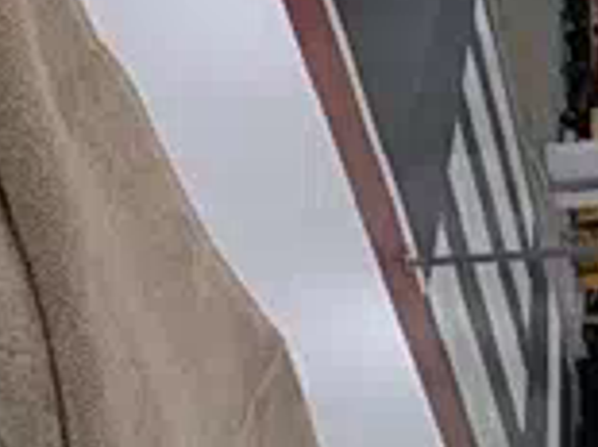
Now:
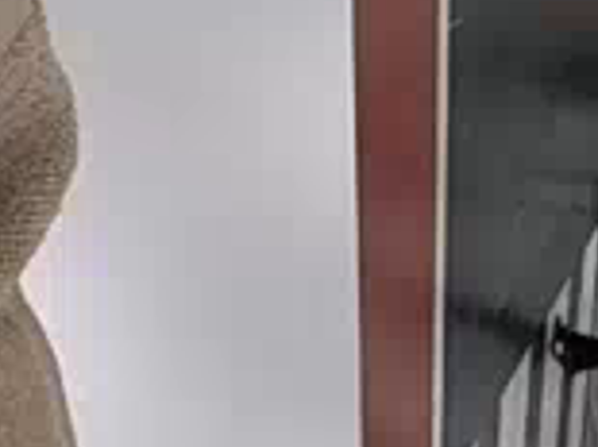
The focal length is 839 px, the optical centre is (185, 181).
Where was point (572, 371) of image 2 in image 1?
[500, 127]
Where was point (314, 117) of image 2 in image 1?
out of view
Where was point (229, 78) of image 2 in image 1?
out of view
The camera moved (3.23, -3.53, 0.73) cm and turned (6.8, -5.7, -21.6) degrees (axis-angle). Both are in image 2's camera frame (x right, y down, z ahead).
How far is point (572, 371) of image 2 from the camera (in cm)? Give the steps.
Match in image 1: (500, 127)
Lens distortion: small
Without the rotation = (500, 127) rotated by (-6.8, 5.7, 21.6) degrees = (579, 366)
Parallax in x = 579 - 572 = 7 px, too small to triangulate
Estimated depth ≈ 592.0 cm
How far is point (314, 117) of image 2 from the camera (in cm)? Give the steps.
Match in image 1: out of view, so can't triangulate
Estimated depth ≈ 45.8 cm
